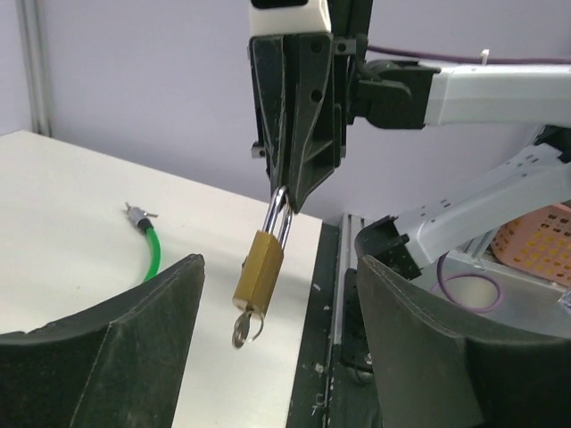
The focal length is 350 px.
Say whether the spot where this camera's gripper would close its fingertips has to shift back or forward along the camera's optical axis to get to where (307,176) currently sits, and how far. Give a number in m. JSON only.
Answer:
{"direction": "forward", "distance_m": 0.095}

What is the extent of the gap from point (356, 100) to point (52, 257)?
448 millimetres

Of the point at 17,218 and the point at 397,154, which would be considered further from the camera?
the point at 397,154

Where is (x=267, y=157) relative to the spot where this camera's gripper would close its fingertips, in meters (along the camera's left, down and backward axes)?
(0.013, -0.070, -0.138)

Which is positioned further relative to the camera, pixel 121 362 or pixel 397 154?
pixel 397 154

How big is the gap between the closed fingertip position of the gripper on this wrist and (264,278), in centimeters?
3.9

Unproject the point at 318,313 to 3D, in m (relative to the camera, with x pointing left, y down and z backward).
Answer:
(-0.046, 0.143, -0.529)

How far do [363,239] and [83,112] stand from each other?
70.6cm

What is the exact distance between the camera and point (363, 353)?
1.473ft

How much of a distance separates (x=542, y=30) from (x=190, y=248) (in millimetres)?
683

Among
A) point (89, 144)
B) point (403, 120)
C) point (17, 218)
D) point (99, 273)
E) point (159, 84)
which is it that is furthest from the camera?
point (89, 144)

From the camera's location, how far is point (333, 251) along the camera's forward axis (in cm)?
68.3

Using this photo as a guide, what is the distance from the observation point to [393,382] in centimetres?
10.3

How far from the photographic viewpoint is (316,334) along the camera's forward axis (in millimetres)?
493

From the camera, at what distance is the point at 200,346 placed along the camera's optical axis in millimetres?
411

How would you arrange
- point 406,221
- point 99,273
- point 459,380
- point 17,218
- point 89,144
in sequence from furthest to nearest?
point 89,144 → point 17,218 → point 99,273 → point 406,221 → point 459,380

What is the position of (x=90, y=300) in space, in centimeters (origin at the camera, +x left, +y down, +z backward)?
(24.6, 10.1, -42.9)

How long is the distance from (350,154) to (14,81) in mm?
722

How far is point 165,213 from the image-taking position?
627mm

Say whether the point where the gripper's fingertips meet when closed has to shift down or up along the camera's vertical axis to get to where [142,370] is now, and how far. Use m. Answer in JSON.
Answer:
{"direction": "down", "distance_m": 0.020}

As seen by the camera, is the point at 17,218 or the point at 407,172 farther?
the point at 407,172

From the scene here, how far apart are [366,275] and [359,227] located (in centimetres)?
63.7

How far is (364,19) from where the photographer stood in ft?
0.975

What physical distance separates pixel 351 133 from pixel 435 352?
67.8 centimetres

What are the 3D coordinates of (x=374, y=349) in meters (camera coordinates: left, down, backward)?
(-0.031, 0.046, -0.124)

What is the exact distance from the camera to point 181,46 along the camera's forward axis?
68.4cm

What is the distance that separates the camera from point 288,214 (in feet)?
0.721
